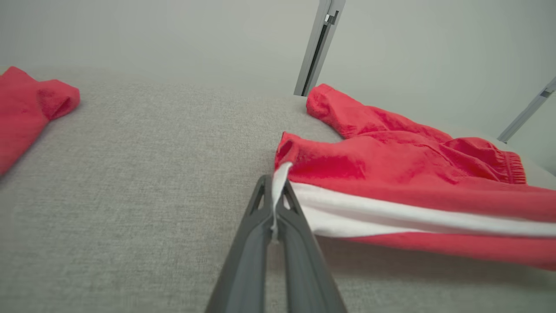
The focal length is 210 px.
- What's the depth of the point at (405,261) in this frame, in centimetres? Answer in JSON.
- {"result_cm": 16.7}
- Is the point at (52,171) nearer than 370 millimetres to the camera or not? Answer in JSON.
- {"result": true}
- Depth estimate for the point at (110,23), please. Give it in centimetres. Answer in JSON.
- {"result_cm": 53.6}
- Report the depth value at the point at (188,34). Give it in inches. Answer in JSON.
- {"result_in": 22.9}
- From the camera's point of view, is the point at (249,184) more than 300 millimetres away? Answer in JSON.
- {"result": false}
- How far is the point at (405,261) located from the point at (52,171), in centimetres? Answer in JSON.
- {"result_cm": 28.3}
